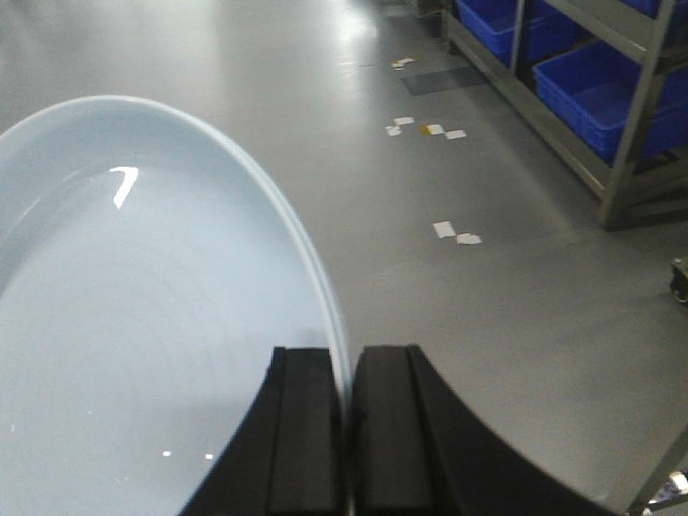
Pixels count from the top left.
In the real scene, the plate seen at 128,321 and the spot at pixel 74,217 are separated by 4.1 centimeters, point to point.
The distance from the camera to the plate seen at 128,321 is 17.5 centimeters.
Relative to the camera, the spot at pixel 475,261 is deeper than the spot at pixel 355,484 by 141.8 centimeters.
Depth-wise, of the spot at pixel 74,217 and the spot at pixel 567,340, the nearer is the spot at pixel 74,217.
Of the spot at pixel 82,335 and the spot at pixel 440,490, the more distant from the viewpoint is the spot at pixel 82,335.
